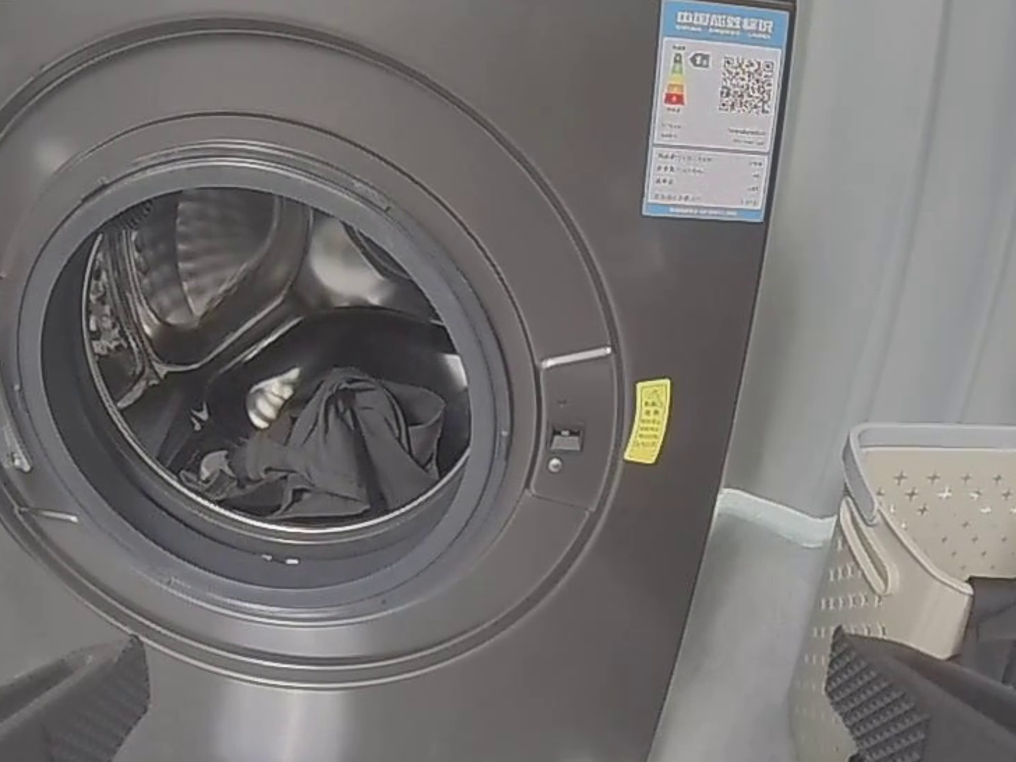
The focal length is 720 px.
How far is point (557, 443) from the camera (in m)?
0.43
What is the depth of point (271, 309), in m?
0.74
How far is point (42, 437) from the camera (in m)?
0.46
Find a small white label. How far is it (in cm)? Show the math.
Location: (719, 73)
Edge pixels: (703, 218), (727, 5)
Apparent span = sqrt((727 - 703)^2 + (218 - 5)^2) = 214 px
True span: about 11.1 cm
Depth = focal length * true span / apparent span = 720 * 11.1 / 214 = 37.3 cm
